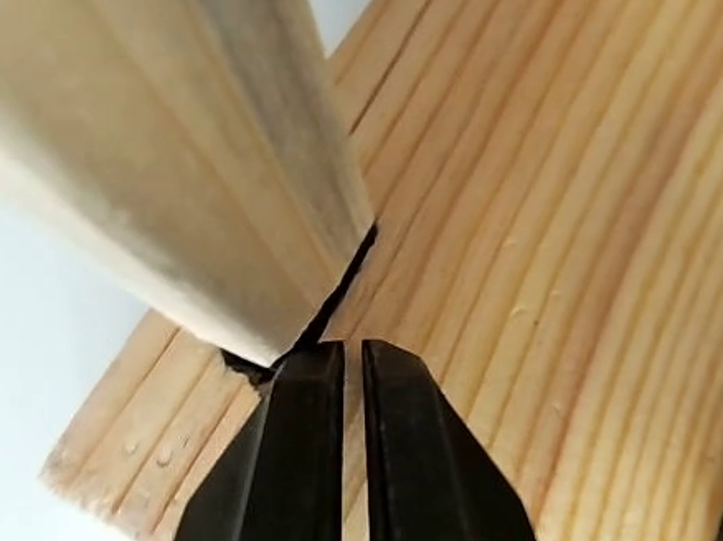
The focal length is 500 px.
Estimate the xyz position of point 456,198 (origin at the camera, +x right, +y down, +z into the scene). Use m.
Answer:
(0.023, -0.017, 0.124)

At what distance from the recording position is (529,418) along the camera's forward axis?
0.359ft

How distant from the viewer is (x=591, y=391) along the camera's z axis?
0.370ft

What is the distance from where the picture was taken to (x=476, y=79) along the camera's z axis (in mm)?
135

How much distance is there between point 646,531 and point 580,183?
0.266 ft

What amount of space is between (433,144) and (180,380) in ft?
0.27

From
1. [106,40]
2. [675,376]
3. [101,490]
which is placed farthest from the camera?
[675,376]

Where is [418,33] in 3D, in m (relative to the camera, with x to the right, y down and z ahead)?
(0.014, -0.061, 0.138)

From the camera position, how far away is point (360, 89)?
0.13 meters

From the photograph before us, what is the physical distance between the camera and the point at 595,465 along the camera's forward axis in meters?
0.11

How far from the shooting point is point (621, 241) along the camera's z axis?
12.6cm

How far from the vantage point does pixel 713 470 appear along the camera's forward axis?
0.11 m

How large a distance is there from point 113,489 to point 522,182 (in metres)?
0.11

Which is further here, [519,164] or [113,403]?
[519,164]

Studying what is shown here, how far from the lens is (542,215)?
12.5 cm

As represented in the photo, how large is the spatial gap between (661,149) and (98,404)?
0.15 metres

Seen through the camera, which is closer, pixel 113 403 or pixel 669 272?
pixel 113 403

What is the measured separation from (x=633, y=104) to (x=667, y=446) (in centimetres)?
8.7

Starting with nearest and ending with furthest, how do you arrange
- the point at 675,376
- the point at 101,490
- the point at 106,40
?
1. the point at 106,40
2. the point at 101,490
3. the point at 675,376

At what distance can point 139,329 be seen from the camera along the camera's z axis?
0.10 meters

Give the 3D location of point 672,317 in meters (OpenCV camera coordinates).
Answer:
(0.073, 0.011, 0.121)

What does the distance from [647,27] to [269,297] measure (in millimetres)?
133
